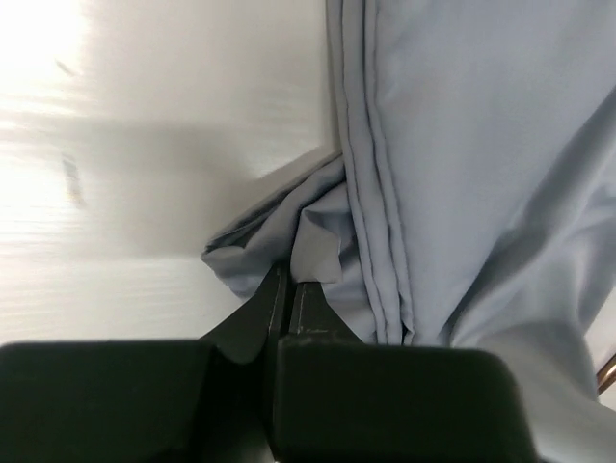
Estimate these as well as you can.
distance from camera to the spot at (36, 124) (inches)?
around 4 in
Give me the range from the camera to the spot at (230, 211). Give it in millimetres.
around 137 mm
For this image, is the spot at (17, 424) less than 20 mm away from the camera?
nope
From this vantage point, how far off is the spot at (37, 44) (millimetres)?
around 93 mm
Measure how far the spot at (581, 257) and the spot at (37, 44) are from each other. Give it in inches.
around 12 in
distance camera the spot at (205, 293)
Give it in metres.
around 0.15 m
